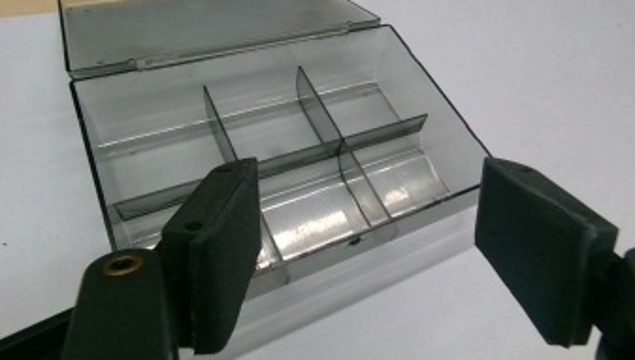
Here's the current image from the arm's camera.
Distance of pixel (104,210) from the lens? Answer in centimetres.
16.7 cm
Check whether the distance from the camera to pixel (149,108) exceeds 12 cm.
yes
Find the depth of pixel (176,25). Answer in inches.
10.1 in
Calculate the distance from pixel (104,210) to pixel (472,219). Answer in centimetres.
19.1 cm
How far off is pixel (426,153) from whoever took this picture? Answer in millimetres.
257 mm
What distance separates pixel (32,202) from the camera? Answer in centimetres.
21.0 cm
